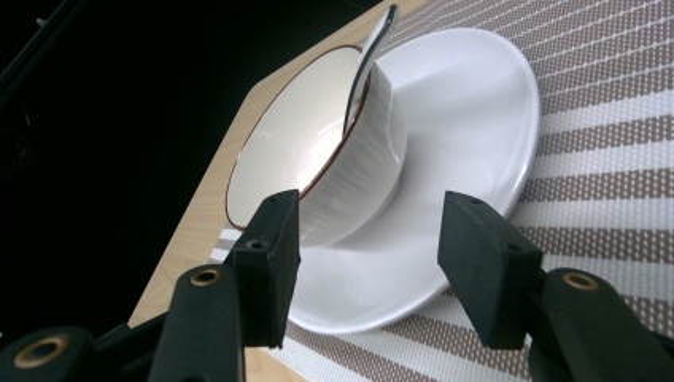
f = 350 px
Report the point-to-point distance between the spot at pixel (472, 233) and the spot at pixel (608, 183).
A) 4.1cm
B) 8.3cm
B) 8.3cm
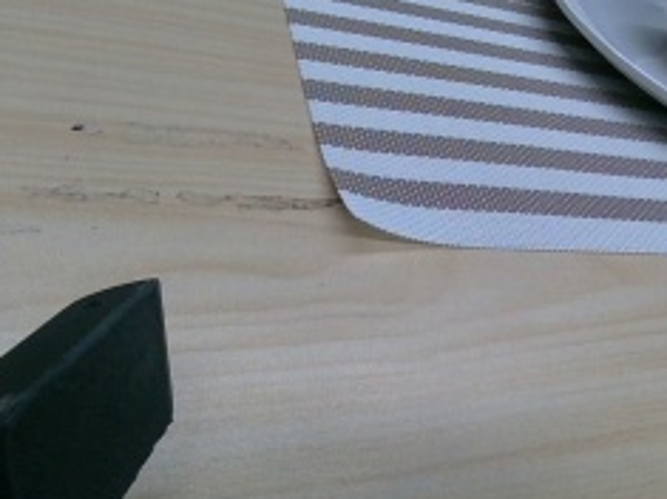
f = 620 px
Report the point-to-point distance between the spot at pixel (449, 327) and the spot at pixel (395, 401).
A) 1.3cm
B) 2.6cm
B) 2.6cm
